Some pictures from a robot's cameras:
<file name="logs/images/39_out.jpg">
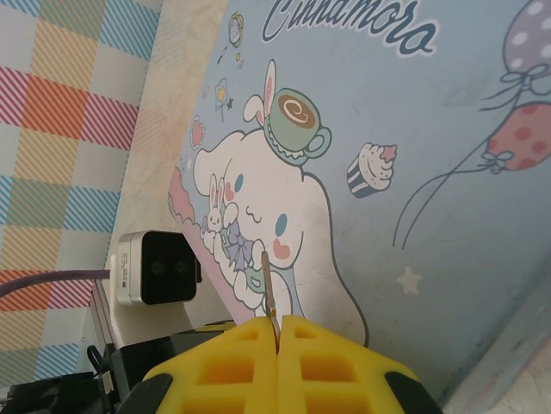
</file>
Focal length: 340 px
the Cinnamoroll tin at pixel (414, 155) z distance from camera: 84 mm
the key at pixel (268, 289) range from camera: 115 mm
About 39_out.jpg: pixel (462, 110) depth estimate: 76 mm
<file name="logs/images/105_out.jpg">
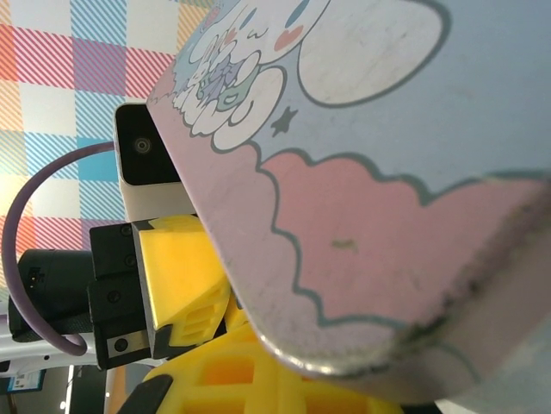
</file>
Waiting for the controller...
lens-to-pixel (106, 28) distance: 593 mm
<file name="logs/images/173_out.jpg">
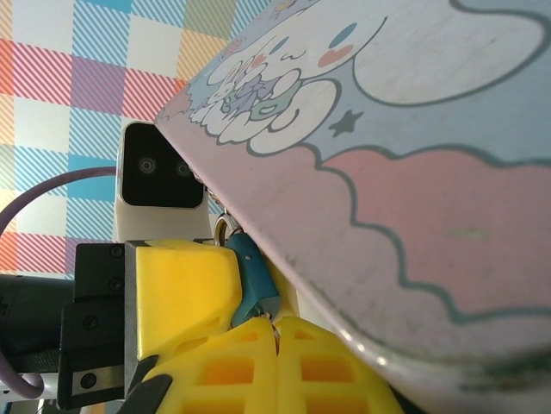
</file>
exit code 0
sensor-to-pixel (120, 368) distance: 148 mm
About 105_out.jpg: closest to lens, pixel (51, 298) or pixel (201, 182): pixel (201, 182)
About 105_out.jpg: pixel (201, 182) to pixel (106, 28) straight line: 656 mm
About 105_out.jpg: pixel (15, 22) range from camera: 557 mm
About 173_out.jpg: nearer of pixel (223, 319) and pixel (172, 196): pixel (223, 319)
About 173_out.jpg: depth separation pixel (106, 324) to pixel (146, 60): 468 mm
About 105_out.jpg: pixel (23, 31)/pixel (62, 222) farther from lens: pixel (62, 222)
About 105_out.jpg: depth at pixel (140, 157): 176 mm
